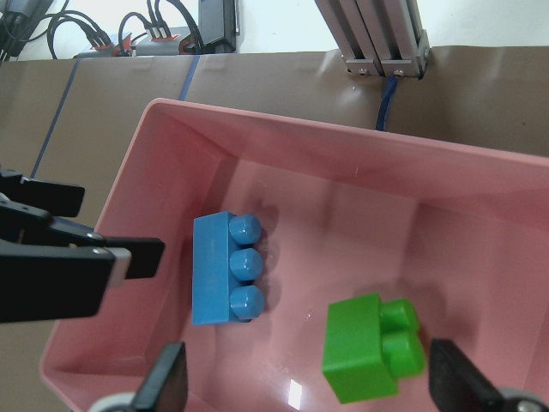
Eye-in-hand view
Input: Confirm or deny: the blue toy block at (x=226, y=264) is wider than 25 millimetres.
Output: Yes.
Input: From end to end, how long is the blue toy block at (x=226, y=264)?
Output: About 92 millimetres.
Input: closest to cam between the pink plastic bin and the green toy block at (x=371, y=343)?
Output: The green toy block.
